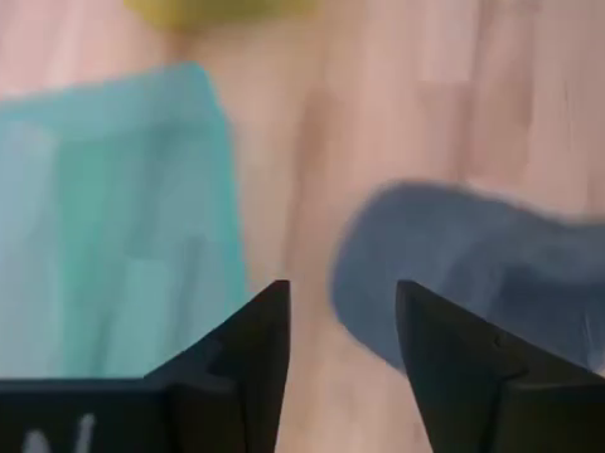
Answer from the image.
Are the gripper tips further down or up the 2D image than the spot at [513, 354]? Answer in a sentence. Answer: The gripper tips are further up in the 2D image.
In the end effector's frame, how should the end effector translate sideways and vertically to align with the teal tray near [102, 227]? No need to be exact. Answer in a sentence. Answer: You'd move 0.20 metres left and 0.07 metres down.
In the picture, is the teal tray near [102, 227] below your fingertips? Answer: No.
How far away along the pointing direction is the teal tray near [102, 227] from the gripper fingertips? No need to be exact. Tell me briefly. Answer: Close to 0.25 metres.
